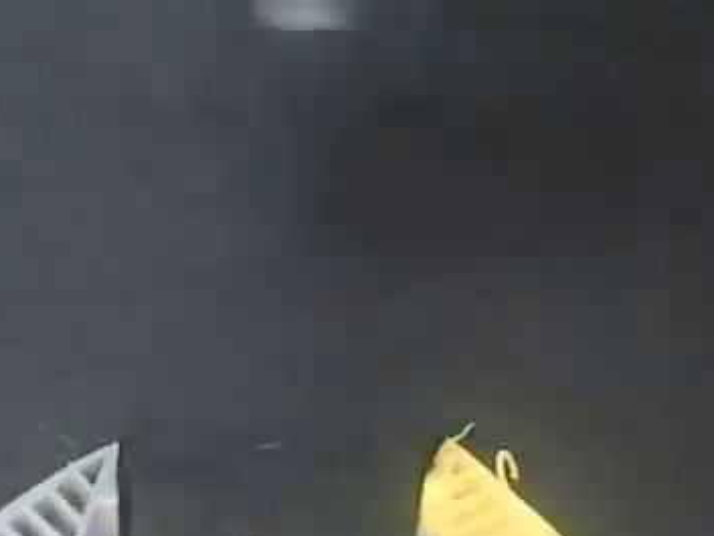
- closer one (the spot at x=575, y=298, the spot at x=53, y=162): spot at x=53, y=162
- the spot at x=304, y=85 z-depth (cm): 15.6
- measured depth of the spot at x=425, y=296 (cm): 18.0
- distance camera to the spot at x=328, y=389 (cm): 18.6
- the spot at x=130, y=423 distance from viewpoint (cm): 18.2
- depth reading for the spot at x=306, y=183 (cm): 16.4
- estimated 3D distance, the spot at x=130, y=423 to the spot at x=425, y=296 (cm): 6.5
